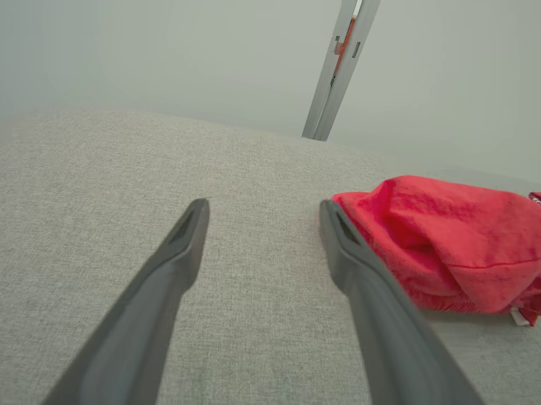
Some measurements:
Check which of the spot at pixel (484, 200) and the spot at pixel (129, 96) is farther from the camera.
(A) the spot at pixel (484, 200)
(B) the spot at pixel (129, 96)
B
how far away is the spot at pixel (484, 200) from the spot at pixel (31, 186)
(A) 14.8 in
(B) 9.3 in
A
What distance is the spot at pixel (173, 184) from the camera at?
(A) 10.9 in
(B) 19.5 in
A
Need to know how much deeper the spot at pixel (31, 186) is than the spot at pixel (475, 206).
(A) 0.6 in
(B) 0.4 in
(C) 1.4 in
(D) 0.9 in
C
